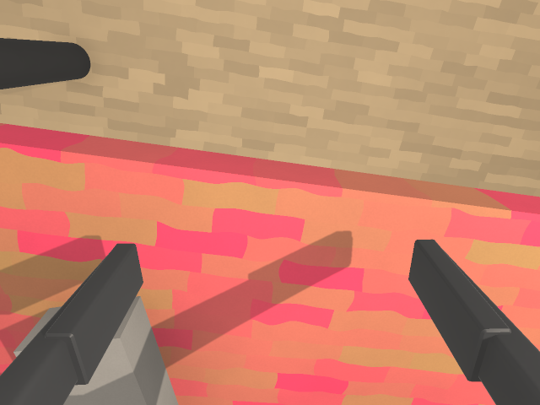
**In a straight line, how far is the block from the fingertips?**
7.3 cm

**how far in front of the tool tip is the surface at (172,165), along the approach**
2.6 cm

**In a straight line, how far is the surface at (342,358) from the fingertips?**
8.1 cm

**sideways and vertical correction to aim the gripper at the surface at (172,165)?**
3.8 cm left; 2.5 cm up

**in gripper-cam coordinates, is the surface at (363,180) an up move or a down move?**
Up

**how much further does the gripper need to advance to be level with the surface at (363,180)**
4.1 cm

**How big is the sideways gap from the hand to the surface at (363,180), and which way?**
3.8 cm right

